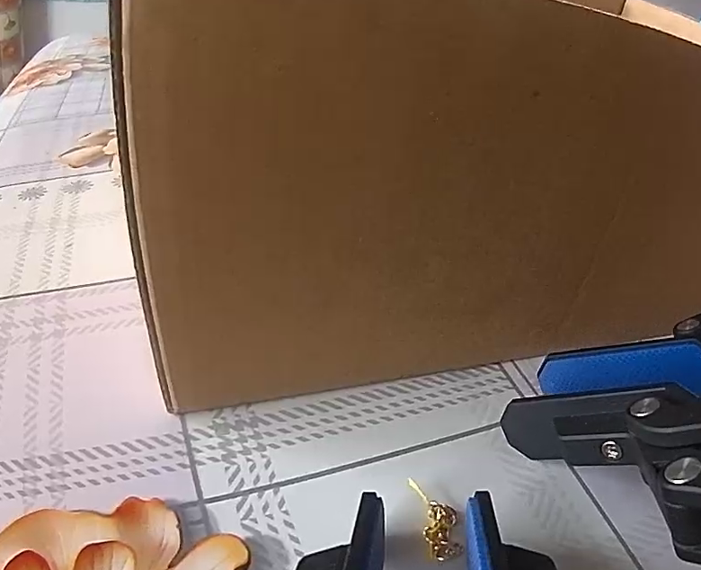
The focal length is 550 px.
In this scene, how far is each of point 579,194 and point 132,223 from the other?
4.22 inches

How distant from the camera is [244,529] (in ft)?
0.40

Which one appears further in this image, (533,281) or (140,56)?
(533,281)

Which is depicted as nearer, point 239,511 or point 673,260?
point 239,511

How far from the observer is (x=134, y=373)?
0.518 feet

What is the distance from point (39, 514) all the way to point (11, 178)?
20.8 cm

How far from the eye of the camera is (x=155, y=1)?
83 mm

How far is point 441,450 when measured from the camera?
0.15 metres

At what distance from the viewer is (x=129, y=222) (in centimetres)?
10.9

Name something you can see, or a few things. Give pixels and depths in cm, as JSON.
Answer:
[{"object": "small gold earring", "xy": [437, 532], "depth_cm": 12.4}]

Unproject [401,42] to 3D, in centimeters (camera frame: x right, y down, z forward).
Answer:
(0.8, -4.6, 9.8)

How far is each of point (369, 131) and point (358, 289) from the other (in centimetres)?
4.2

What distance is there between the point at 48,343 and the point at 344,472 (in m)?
0.11

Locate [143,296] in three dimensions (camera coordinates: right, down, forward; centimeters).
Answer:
(-4.8, 0.1, 12.1)

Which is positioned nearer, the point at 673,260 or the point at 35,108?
the point at 673,260

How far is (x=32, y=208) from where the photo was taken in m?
0.23

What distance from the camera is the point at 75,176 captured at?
258 mm

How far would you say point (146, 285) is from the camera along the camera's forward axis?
120mm
